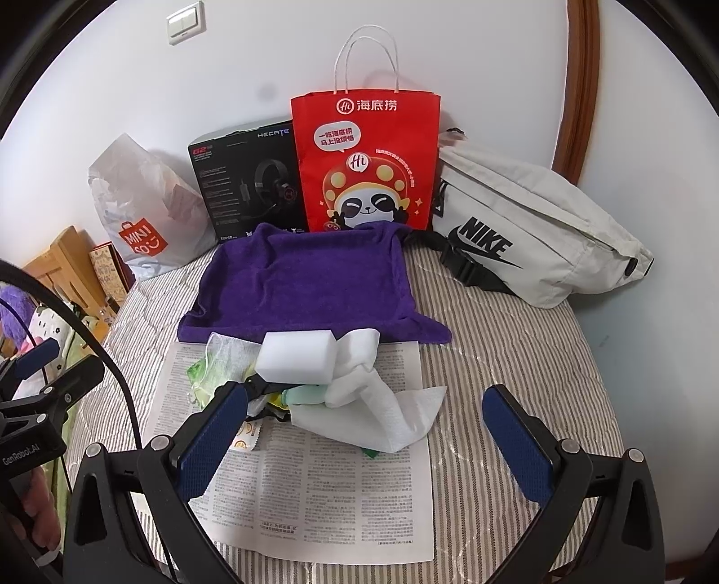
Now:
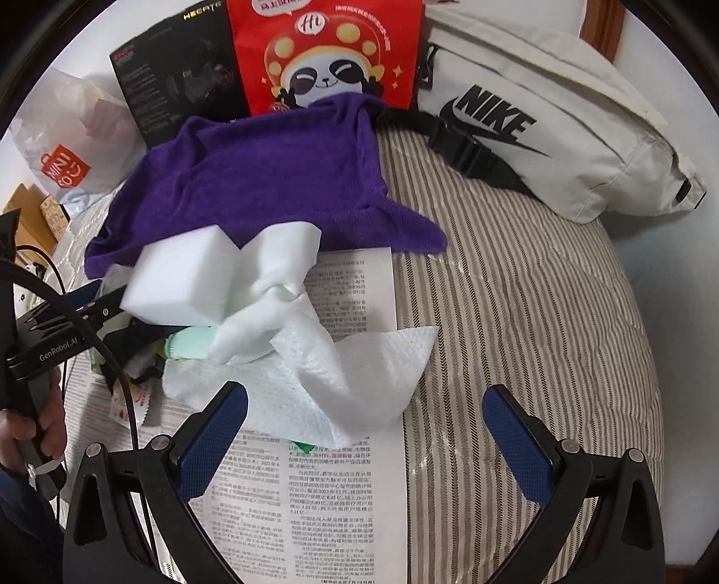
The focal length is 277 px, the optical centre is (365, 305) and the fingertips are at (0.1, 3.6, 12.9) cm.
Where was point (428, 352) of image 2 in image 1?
[441, 401]
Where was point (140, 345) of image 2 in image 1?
[255, 396]
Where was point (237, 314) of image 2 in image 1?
[339, 379]
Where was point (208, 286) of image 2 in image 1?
[328, 364]
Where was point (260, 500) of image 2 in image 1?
[342, 489]
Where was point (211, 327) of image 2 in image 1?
[320, 385]
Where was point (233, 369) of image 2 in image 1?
[330, 410]
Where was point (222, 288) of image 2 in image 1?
[332, 365]
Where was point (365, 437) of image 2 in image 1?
[406, 447]
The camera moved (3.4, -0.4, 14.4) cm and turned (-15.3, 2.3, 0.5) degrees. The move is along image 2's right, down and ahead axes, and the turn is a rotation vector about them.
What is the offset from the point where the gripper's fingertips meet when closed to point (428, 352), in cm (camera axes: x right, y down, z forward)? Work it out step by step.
Match in image 1: (441, 401)
Lens distortion: too large to triangulate
Estimated depth ≈ 17.3 cm
Right of the camera = (x - centre x) * depth / focal length = (428 - 365) * 17.3 / 277 = 3.9 cm
Down from the camera = (y - centre y) * depth / focal length = (352 - 305) * 17.3 / 277 = 2.9 cm
Offset = (right, down, depth) - fingertips = (3.9, 2.9, 17.3) - (0.1, 3.6, 12.9) = (3.8, -0.7, 4.4) cm
Between the fingers? no
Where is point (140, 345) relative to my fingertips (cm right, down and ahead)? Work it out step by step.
Match in image 1: (255, 396)
Lens distortion: too large to triangulate
Estimated depth ≈ 16.0 cm
Right of the camera ≈ -17.4 cm
Down from the camera ≈ 3.1 cm
Offset = (right, down, depth) - fingertips = (-17.4, 3.1, 16.0) - (0.1, 3.6, 12.9) = (-17.5, -0.5, 3.1) cm
Between the fingers? no
